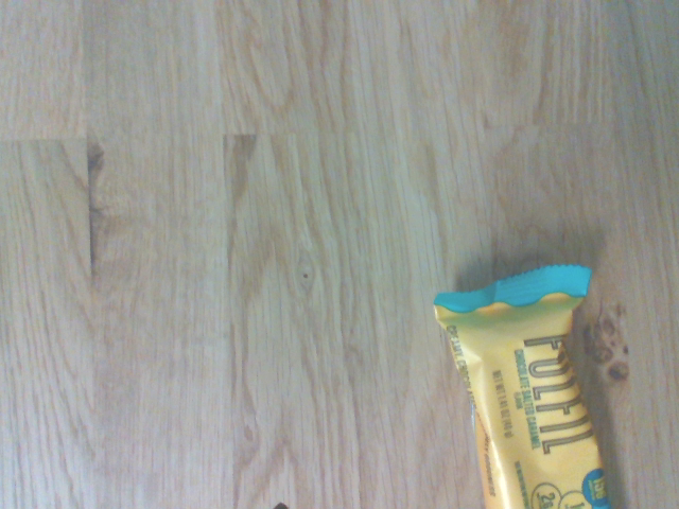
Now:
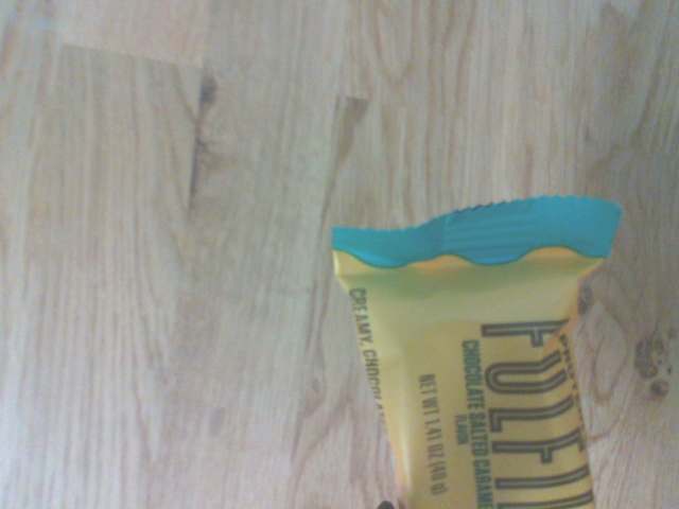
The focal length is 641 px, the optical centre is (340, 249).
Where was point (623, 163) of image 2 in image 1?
[534, 144]
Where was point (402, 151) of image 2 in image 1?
[298, 177]
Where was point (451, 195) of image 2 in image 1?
[357, 211]
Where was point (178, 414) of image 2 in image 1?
[112, 488]
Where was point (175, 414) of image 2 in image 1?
[109, 488]
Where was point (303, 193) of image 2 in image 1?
[205, 238]
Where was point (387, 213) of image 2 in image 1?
[294, 242]
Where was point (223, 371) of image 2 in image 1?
[151, 436]
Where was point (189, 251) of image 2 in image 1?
[98, 318]
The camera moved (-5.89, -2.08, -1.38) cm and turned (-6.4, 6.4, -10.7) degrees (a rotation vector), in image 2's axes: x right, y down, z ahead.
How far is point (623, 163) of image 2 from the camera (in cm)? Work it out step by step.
Match in image 1: (534, 144)
Lens distortion: small
Without the rotation = (534, 144) rotated by (6.4, -6.4, 10.7) degrees = (484, 105)
Parallax in x = 484 - 623 = -139 px
Pixels from centre = 484 - 340 = 144 px
Depth = (focal length * move right - pixels from centre * move ahead) / parallax = (641 * (-5.89) - 144 * (-1.38)) / (-139) = (-3775.49 - (-198.72)) / (-139) = -3576.77 / (-139) = 25.7 cm
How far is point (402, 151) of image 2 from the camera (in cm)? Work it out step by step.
Match in image 1: (298, 177)
Lens distortion: small
Without the rotation = (298, 177) rotated by (6.4, -6.4, 10.7) degrees = (246, 89)
Parallax in x = 246 - 402 = -156 px
Pixels from centre = 246 - 340 = -94 px
Depth = (focal length * move right - pixels from centre * move ahead) / parallax = (641 * (-5.89) - (-94) * (-1.38)) / (-156) = (-3775.49 - 129.72) / (-156) = -3905.21 / (-156) = 25.0 cm
